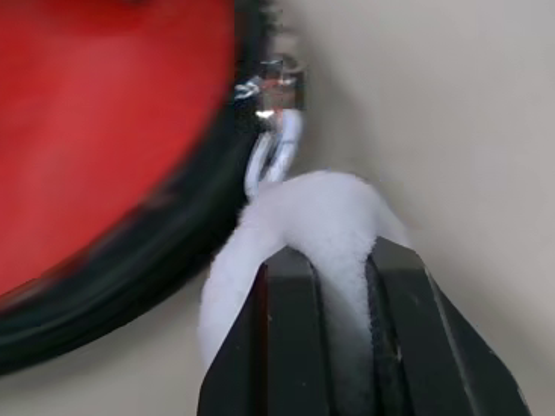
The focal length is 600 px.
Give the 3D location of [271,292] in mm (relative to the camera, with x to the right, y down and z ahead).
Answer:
(-1, 10, 74)

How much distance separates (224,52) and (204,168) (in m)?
0.03

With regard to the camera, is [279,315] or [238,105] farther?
[238,105]

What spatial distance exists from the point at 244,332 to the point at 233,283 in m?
0.03

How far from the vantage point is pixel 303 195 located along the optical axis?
0.316 ft

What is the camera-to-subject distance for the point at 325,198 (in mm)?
93

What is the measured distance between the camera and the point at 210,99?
13.8 cm

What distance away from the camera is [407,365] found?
0.06m

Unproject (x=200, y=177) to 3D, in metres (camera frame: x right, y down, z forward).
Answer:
(-0.017, -0.007, 0.130)

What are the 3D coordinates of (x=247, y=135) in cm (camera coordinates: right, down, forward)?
(-0.7, -1.6, 13.5)

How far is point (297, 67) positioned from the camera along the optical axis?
0.14 metres

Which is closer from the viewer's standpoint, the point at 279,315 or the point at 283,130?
the point at 279,315

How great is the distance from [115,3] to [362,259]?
11.2 centimetres

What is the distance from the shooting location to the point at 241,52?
5.62 inches

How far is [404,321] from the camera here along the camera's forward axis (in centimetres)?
6.9

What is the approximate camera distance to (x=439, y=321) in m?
0.07

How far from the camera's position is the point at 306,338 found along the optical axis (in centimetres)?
6.7

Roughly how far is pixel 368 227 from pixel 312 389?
0.109 feet
